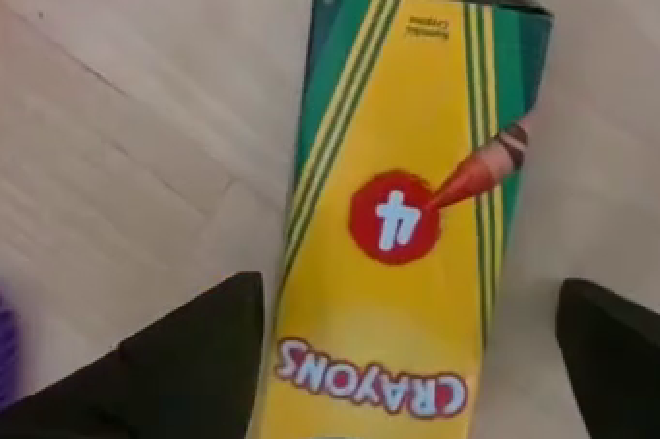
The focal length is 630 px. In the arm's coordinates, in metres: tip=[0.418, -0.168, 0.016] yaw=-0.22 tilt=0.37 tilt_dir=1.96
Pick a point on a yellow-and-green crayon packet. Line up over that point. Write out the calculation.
Yellow-and-green crayon packet: at (424, 62)
Where the gripper would land: (407, 301)
Offset right in the picture: about 0.003 m
Offset up in the picture: about 0.041 m
Picture right, in the arm's axes = (cos(yaw), sin(yaw)) = (cos(-0.22), sin(-0.22)) = (0.976, -0.218)
Picture up, in the arm's axes = (-sin(yaw), cos(yaw)) = (0.218, 0.976)
Move = offset right * picture right + offset up * picture up = 0.003 * (0.976, -0.218) + 0.041 * (0.218, 0.976) = (0.012, 0.039) m
Target = tip + move = (0.418, -0.168) + (0.012, 0.039) = (0.430, -0.129) m
Distance to move = sqrt(0.012^2 + 0.039^2) = 0.041 m
Lined up before the move (within 0.02 m)? 0.041 >= 0.02, so no
